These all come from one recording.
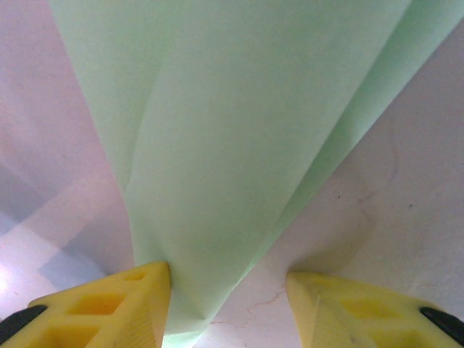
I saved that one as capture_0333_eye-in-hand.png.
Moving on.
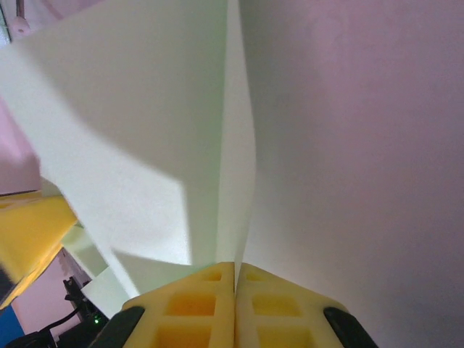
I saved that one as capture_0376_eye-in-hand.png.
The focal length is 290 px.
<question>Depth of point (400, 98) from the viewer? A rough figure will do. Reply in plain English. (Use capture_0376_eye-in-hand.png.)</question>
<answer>Somewhere near 0.06 m.</answer>
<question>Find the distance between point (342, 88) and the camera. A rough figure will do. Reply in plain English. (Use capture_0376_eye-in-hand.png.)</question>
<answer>Its depth is about 0.06 m.</answer>
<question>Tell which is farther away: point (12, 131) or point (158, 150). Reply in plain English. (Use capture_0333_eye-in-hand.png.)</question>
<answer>Point (12, 131), I'd say.</answer>
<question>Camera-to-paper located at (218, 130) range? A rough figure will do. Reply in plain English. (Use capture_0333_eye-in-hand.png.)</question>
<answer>It's roughly 0.06 m from the lens.</answer>
